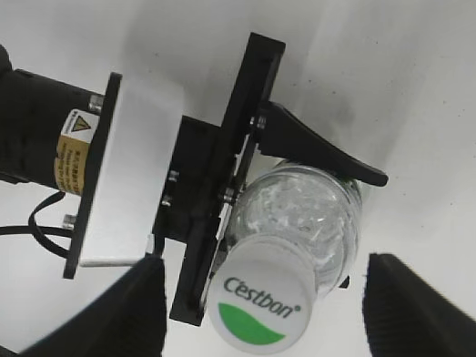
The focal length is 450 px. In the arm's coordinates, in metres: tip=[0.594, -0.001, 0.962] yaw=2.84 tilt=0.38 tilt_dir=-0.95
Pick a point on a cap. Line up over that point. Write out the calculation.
Cap: pixel (260, 306)
Spot straight below the gripper: (268, 285)
Gap right in the picture ≈ -0.002 m
Gap up in the picture ≈ -0.006 m
Picture right, in the arm's axes = (cos(yaw), sin(yaw)) = (cos(2.84), sin(2.84)) = (-0.955, 0.297)
Picture up, in the arm's axes = (-sin(yaw), cos(yaw)) = (-0.297, -0.955)
Move = gap right × picture right + gap up × picture up = -0.002 × (-0.955, 0.297) + (-0.006) × (-0.297, -0.955) = (0.004, 0.005) m
New position = tip + move = (0.594, -0.001) + (0.004, 0.005) = (0.598, 0.004) m
Distance to move = √(0.004² + 0.005²) = 0.006 m
Lined up to begin with (within 0.02 m)? 0.006 < 0.02, so yes
